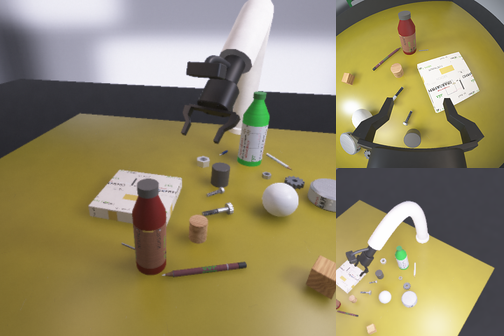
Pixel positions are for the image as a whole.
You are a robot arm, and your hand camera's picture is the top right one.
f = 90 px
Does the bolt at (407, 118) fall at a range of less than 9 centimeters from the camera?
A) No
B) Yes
A)
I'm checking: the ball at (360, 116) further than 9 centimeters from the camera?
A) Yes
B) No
A)
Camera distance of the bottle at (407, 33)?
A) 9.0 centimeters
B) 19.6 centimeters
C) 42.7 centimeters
B)
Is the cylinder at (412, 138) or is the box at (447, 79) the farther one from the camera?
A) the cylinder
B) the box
B)
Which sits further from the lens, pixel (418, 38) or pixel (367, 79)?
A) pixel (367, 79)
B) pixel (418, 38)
B)
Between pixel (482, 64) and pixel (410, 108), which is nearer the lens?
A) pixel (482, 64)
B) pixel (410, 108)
B)
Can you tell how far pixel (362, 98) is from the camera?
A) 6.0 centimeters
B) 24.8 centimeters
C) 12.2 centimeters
B)
